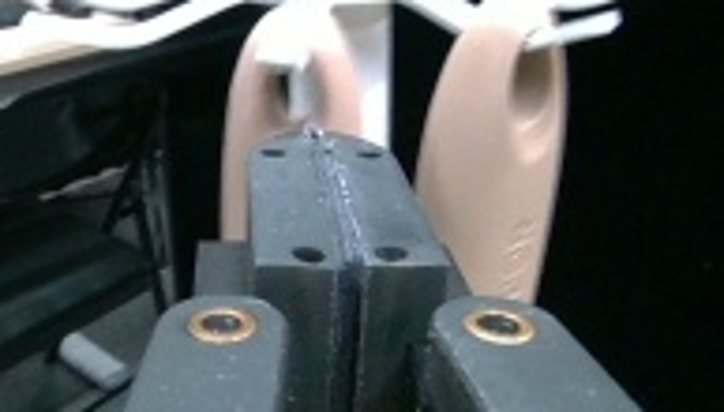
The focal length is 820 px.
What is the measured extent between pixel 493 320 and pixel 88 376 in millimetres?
1725

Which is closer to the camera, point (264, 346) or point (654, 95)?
point (264, 346)

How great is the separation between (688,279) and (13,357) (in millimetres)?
1006

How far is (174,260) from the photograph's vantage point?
5.290ft

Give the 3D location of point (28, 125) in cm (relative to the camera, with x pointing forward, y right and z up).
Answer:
(102.1, -43.7, 10.6)

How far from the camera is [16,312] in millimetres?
1149

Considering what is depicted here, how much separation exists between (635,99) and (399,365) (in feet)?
4.07

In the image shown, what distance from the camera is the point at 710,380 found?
4.332 ft

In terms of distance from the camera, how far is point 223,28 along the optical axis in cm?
140.9

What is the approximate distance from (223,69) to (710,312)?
0.91 metres

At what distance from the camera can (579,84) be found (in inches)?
51.17

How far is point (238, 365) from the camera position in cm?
6.9

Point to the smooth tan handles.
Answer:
(493, 155)

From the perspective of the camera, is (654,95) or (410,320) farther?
(654,95)

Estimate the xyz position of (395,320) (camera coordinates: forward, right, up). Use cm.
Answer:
(8.7, 0.3, -1.2)

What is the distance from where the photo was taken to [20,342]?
1131mm

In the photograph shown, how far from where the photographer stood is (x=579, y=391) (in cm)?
7.0
